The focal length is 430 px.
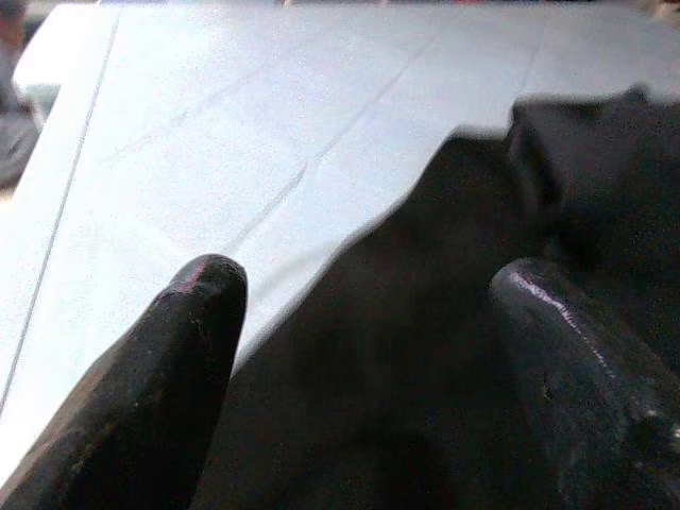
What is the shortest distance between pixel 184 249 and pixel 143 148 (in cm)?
10.9

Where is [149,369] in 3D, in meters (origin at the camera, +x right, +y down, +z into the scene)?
(-0.027, 0.016, 0.061)

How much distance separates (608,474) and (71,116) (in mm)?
370

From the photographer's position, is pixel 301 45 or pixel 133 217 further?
pixel 301 45

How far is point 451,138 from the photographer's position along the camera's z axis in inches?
12.38

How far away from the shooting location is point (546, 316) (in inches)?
3.04

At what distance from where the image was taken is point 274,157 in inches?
11.56

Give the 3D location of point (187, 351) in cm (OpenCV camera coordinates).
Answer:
(-2.4, 1.5, 6.7)

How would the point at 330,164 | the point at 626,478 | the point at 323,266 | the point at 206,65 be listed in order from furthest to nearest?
the point at 206,65 > the point at 330,164 > the point at 323,266 > the point at 626,478

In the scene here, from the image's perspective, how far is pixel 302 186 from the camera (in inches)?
10.72

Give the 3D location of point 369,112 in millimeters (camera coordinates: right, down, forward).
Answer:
(21, -116, 356)

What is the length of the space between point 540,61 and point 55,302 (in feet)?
1.68

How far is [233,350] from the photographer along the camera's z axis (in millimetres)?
91

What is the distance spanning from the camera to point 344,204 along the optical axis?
0.858ft

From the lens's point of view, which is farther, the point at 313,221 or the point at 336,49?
the point at 336,49

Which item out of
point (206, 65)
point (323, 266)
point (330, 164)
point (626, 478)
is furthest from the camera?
point (206, 65)

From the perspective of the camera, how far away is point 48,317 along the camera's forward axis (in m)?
0.19

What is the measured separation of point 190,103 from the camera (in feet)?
1.13

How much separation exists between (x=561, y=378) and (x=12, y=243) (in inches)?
9.81

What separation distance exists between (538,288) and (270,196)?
20.2 centimetres

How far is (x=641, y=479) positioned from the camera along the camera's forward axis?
0.06 m

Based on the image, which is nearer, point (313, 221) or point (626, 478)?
point (626, 478)

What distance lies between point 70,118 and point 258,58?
0.19 metres
